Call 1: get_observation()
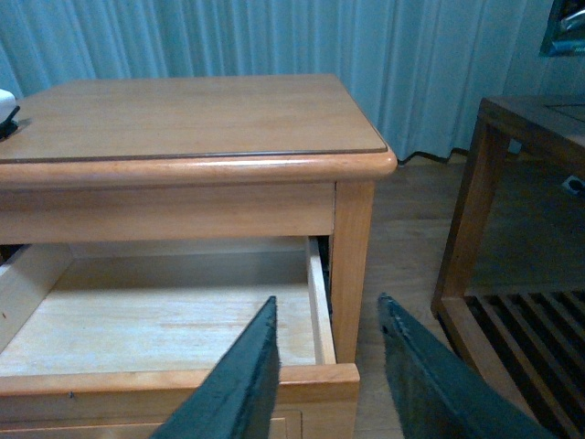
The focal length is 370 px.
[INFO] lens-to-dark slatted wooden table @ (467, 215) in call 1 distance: 66.1 cm
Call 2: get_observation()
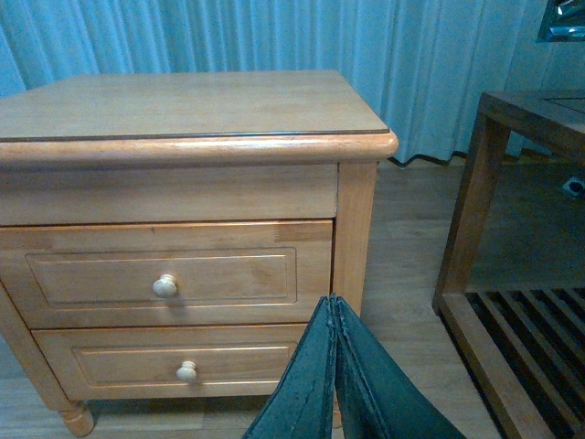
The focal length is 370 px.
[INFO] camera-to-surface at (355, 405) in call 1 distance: 24.6 cm
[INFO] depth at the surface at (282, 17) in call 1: 123.2 cm
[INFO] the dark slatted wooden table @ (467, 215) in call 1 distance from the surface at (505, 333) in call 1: 23.8 cm
